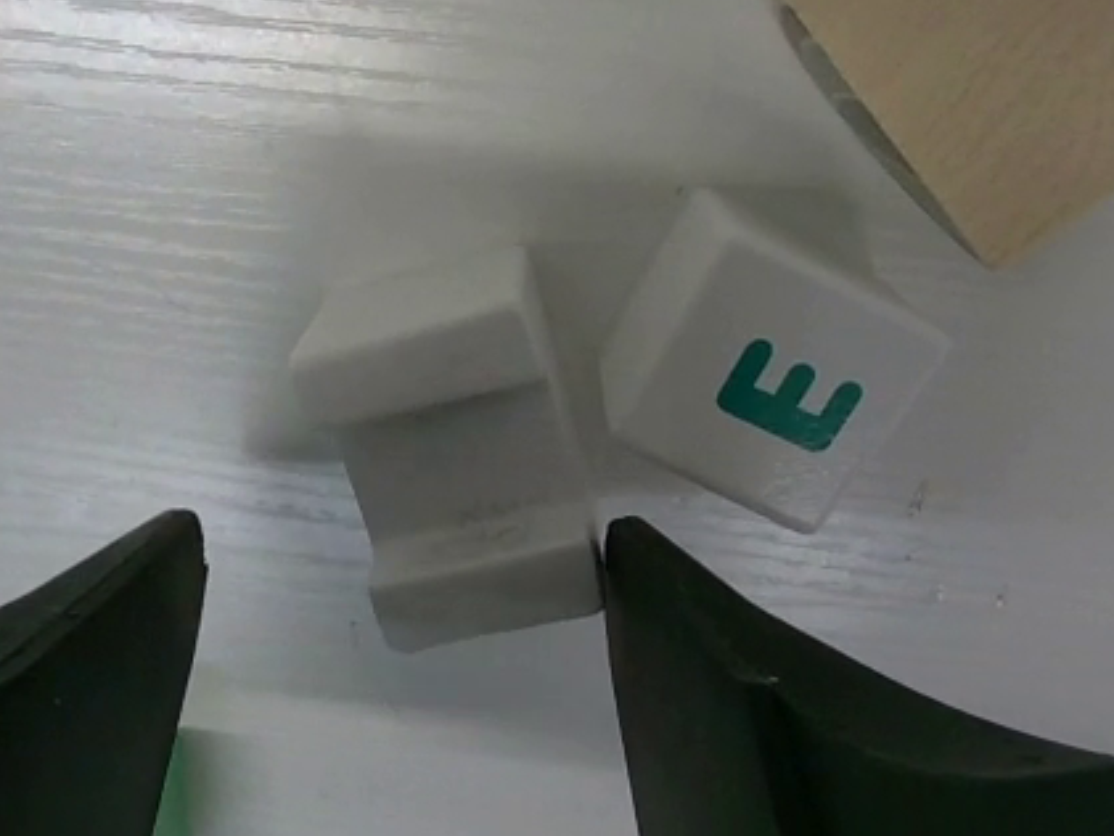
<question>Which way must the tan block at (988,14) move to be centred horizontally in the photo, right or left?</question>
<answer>Left</answer>
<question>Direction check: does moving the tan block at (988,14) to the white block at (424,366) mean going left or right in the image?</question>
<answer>Left</answer>
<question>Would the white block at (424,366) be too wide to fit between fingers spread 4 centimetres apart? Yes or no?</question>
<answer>No</answer>
